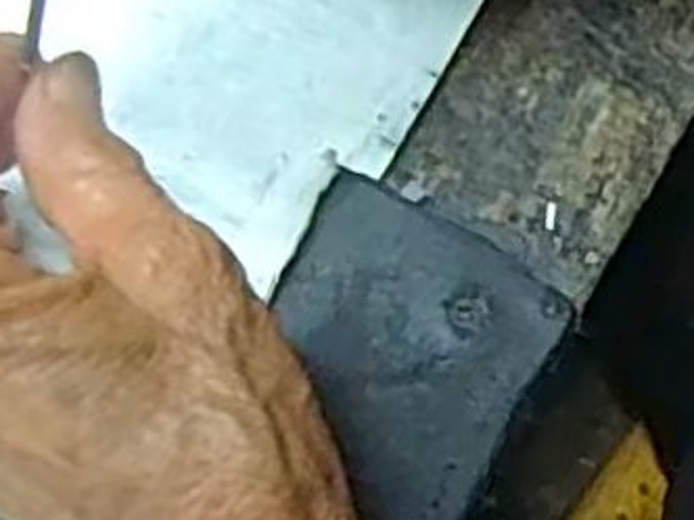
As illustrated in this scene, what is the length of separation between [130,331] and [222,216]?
3.20 inches

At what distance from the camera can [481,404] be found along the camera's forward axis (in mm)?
262

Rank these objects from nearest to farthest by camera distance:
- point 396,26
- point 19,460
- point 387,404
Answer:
point 19,460 < point 387,404 < point 396,26

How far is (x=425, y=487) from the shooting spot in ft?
0.84

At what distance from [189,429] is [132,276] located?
0.03m

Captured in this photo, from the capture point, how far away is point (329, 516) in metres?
0.20

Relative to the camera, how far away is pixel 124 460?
0.643 feet

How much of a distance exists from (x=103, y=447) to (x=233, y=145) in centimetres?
10.4

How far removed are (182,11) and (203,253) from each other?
93mm

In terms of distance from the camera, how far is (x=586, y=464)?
1.613 feet

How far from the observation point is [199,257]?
0.21 meters

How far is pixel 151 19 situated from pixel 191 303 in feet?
0.34

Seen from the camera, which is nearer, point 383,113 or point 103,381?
point 103,381

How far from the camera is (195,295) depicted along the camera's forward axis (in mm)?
209

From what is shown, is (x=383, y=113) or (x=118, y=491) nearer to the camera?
(x=118, y=491)

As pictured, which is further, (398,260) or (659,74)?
(659,74)

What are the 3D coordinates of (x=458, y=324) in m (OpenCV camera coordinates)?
(0.023, 0.013, 0.266)

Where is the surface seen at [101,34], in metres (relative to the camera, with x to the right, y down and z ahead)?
(-0.053, -0.048, 0.288)

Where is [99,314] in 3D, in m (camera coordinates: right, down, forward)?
(-0.037, 0.008, 0.201)

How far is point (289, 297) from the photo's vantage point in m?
0.26

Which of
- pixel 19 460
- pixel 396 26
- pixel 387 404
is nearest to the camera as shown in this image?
pixel 19 460

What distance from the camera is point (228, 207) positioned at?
0.920 feet

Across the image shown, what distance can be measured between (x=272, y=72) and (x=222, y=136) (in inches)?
0.70
